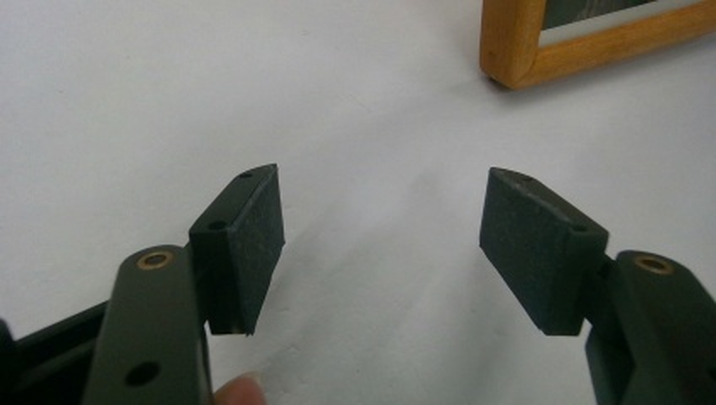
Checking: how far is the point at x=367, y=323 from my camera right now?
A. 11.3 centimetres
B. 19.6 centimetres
A
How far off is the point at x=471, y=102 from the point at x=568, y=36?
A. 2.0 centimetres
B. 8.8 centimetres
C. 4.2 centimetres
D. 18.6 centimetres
C
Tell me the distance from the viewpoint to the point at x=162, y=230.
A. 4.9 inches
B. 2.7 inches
A
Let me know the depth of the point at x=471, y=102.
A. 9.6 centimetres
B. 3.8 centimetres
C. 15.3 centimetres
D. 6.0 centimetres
C
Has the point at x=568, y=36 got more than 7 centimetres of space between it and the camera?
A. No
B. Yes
B
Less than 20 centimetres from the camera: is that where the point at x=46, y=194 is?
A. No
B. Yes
B
